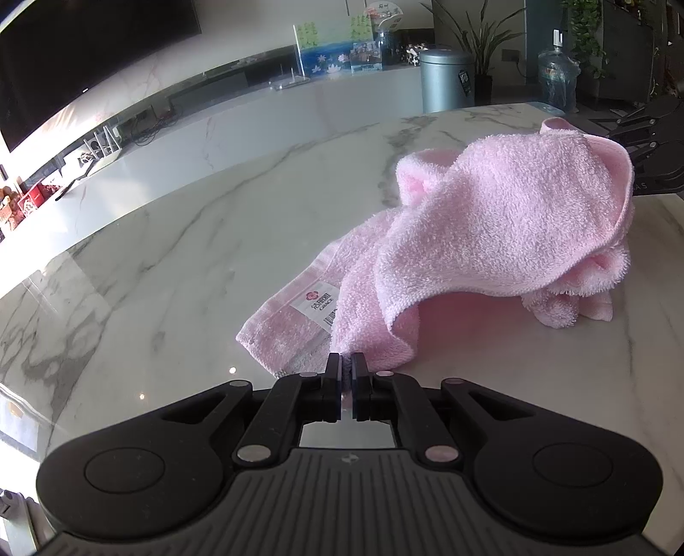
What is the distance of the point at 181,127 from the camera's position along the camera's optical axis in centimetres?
106.7

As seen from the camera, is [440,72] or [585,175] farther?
[440,72]

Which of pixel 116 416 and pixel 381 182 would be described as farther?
pixel 381 182

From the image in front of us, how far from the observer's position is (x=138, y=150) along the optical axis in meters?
1.031

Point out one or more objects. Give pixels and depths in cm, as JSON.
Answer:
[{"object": "marble table", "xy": [193, 240], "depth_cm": 28.9}, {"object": "pink towel", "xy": [492, 231], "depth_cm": 15.0}]

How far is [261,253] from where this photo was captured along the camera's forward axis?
0.835 feet

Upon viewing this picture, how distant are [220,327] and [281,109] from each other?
1.221m

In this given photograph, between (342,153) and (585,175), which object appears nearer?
(585,175)

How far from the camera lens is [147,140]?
1063 millimetres

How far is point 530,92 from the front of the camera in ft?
5.135

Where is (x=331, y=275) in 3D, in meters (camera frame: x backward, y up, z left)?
(-0.220, 0.007, 0.010)

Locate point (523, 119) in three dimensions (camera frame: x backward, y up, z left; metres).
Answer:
(-0.395, 0.259, -0.277)

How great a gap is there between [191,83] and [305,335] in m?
1.496

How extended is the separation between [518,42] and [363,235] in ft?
7.164

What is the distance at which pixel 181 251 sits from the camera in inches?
11.00

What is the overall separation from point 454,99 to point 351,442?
134.2 centimetres

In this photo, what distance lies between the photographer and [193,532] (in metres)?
0.036

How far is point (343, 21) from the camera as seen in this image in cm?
110.0
